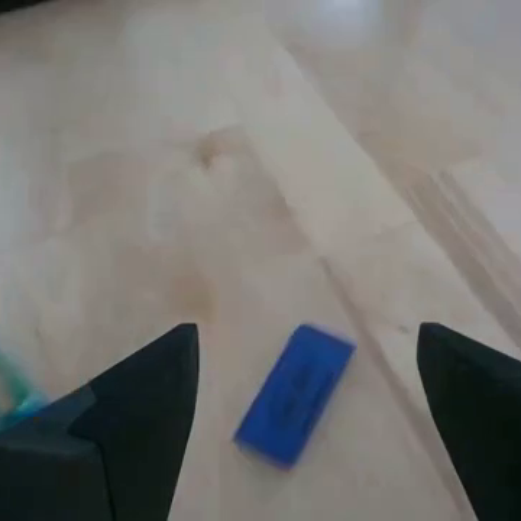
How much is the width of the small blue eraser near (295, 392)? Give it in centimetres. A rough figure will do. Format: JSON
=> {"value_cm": 2}
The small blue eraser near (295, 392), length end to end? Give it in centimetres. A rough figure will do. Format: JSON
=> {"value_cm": 5}
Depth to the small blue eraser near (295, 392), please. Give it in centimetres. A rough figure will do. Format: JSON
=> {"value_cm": 16}
